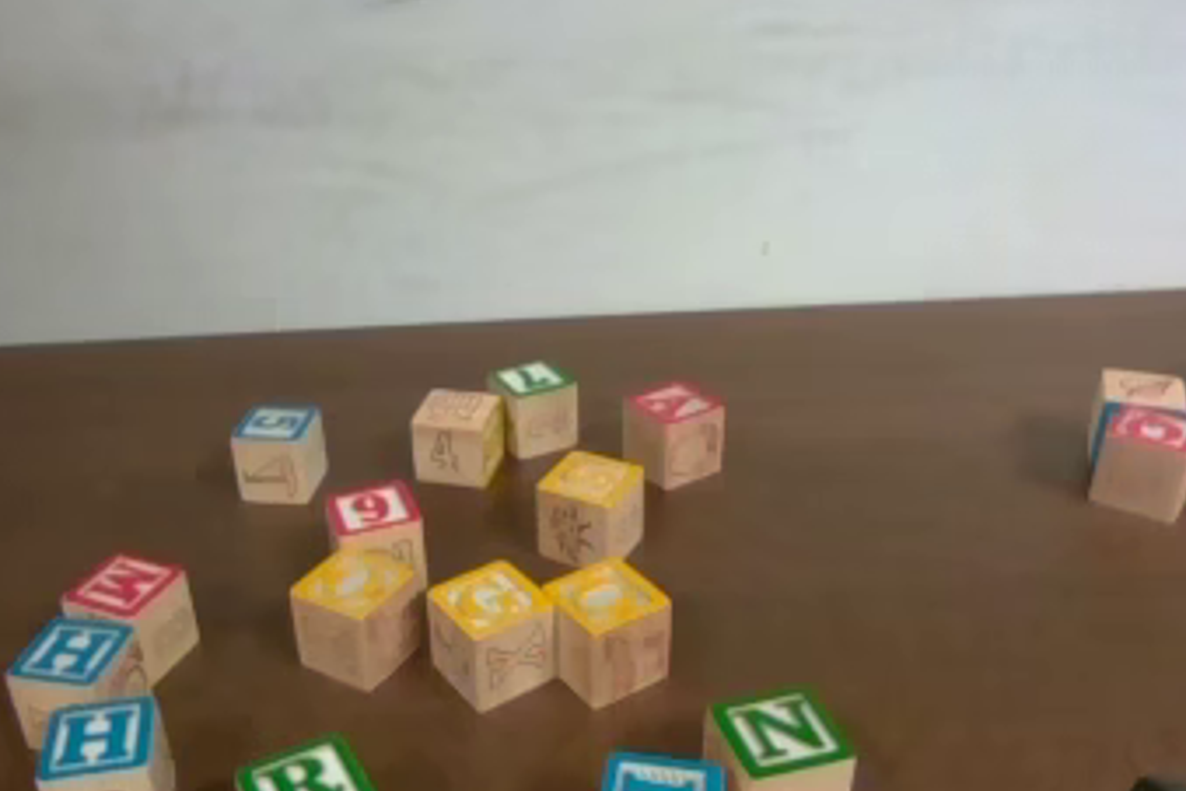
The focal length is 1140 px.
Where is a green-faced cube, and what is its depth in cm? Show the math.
Pixel: (781, 750)
Edge pixels: (728, 783), (854, 755)
Apparent size = sqrt((854 - 728)^2 + (783 - 755)^2) = 129 px
True size ≈ 3.3 cm
Depth = focal length * true size / apparent size = 1140 * 3.3 / 129 = 29.2 cm
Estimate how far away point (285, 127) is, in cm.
57.3
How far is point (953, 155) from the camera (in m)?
0.578
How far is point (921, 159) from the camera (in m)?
0.579
